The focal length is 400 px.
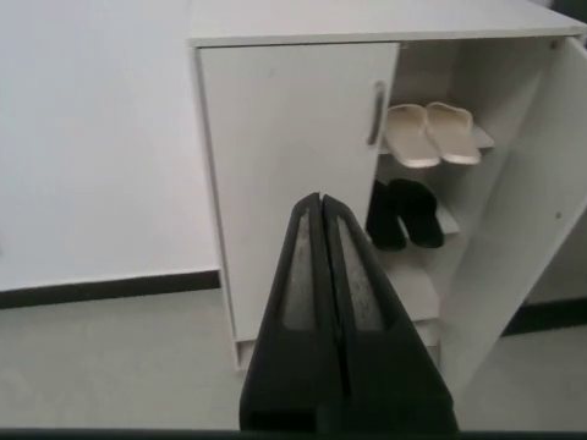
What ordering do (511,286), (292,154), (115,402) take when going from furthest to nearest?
(115,402) > (511,286) > (292,154)

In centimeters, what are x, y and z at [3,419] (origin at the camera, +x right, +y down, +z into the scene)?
(-70.9, 48.8, 95.4)

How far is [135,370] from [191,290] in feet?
0.919

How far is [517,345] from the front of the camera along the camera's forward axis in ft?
3.837

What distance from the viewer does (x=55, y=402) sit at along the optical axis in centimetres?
99.8

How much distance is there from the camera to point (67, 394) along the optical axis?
1013mm

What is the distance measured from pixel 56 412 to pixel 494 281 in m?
1.095

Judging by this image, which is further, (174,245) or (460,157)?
(174,245)

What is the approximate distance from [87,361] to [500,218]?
1.089 metres

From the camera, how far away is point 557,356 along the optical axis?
1.152 meters

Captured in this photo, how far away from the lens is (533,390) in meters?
1.080

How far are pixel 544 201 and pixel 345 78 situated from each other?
1.396 ft

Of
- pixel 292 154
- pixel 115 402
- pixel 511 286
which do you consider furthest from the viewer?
pixel 115 402

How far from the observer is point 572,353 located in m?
1.160

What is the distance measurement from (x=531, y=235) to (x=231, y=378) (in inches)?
31.14

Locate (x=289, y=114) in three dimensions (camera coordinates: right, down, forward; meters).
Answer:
(-0.007, -0.155, 0.588)

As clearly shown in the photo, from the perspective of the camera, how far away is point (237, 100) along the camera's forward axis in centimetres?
55.6

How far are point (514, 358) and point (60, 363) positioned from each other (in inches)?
49.89

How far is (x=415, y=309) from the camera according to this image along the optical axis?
105.8 centimetres

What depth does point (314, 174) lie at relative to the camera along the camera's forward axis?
0.669 m

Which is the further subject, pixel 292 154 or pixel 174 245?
pixel 174 245

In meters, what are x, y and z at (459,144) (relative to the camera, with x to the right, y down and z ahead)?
(0.305, -0.139, 0.744)

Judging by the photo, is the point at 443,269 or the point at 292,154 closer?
the point at 292,154
